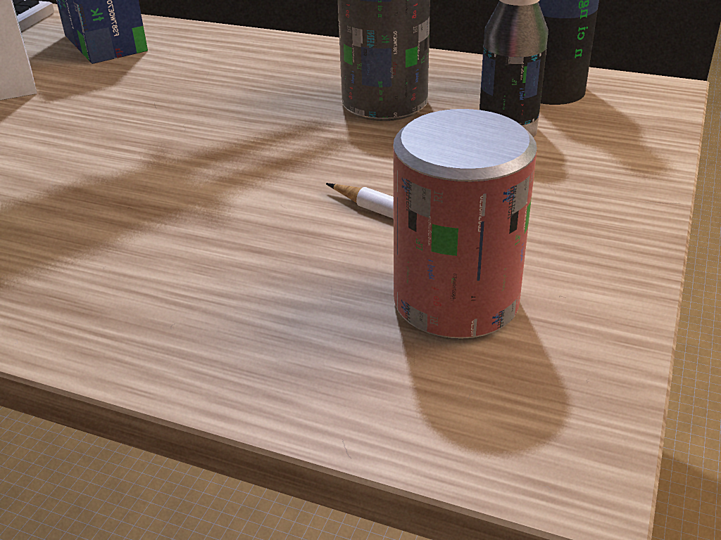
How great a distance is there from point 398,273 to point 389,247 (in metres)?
0.078

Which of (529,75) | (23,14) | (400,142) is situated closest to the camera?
(400,142)

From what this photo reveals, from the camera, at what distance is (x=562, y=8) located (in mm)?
654

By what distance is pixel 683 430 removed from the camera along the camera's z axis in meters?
1.477

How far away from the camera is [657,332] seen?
46.4 cm

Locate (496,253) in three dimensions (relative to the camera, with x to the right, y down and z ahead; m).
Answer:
(0.071, -0.009, 0.429)

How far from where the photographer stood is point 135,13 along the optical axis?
31.54 inches

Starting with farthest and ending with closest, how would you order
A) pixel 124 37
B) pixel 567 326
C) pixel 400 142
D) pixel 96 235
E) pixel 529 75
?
pixel 124 37 > pixel 529 75 > pixel 96 235 > pixel 567 326 > pixel 400 142

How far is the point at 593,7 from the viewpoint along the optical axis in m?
0.663

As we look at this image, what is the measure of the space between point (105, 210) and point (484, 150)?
299 millimetres

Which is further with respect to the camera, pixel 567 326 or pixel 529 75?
pixel 529 75

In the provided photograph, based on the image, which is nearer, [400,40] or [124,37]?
[400,40]

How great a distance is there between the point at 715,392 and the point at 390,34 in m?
1.191

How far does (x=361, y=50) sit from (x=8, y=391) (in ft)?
1.203

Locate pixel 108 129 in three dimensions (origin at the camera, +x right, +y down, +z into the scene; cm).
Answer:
(-21.1, -11.8, 68.9)

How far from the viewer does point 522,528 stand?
364mm

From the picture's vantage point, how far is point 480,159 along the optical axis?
1.331 feet

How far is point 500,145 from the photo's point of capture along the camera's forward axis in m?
0.417

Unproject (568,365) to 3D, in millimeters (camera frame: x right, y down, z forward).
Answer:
(112, 52, 445)

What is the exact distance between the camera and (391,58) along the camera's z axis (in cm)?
65.1

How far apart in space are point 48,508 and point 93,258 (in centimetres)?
99.5

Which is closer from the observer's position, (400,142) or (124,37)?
(400,142)

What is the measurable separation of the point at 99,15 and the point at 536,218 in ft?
1.566
